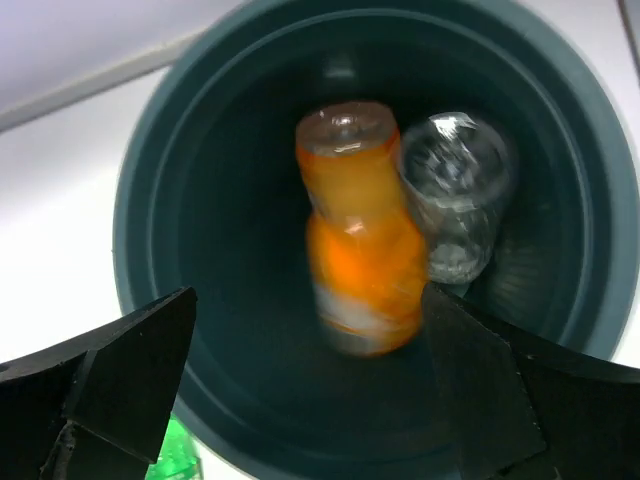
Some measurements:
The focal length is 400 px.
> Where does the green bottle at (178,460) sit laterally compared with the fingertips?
15.1 cm to the left
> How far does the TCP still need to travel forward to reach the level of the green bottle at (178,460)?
1.2 cm
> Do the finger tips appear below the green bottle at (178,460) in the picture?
no
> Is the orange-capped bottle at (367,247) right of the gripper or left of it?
right
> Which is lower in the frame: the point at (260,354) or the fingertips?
the point at (260,354)
